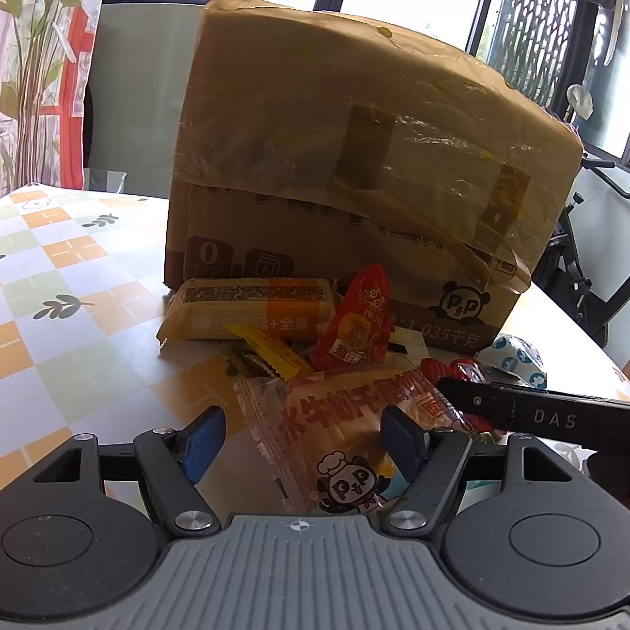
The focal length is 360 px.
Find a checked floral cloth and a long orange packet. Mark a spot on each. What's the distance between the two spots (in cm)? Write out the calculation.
Checked floral cloth: at (17, 300), depth: about 22.1 cm
Long orange packet: at (249, 309), depth: about 22.4 cm
Gap in the image plane: about 19.0 cm
Depth gap = 22.4 - 22.1 = 0.3 cm
Total distance = sqrt(gap in the image plane^2 + depth gap^2) = sqrt(19.0^2 + 0.3^2) = 19.0 cm
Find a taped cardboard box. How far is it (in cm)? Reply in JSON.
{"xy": [356, 184], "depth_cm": 22.0}
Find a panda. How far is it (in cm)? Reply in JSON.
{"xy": [346, 436], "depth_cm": 15.5}
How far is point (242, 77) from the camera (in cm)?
18.2
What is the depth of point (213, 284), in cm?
24.1
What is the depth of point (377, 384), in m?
0.186
